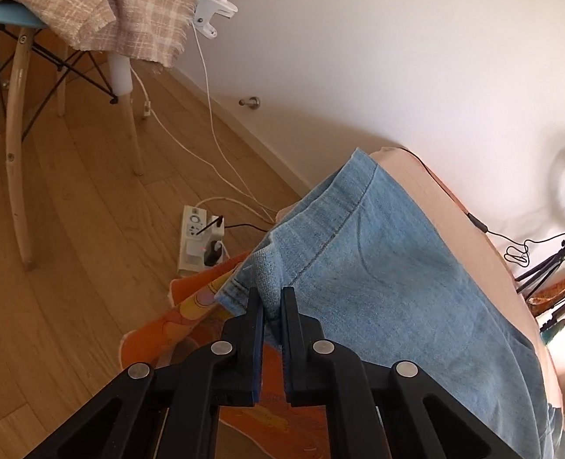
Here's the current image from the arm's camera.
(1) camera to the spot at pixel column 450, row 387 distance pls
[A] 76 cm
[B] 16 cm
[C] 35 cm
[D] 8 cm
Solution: [B] 16 cm
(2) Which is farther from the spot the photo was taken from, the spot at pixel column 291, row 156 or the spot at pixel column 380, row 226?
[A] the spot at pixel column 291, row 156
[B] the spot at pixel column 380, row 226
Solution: [A] the spot at pixel column 291, row 156
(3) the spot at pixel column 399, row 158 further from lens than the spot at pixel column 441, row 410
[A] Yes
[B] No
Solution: [A] Yes
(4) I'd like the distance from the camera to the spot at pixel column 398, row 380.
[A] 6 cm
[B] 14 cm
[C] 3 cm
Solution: [A] 6 cm
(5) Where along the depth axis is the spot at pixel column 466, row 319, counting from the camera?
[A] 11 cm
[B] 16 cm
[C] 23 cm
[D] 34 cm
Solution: [C] 23 cm
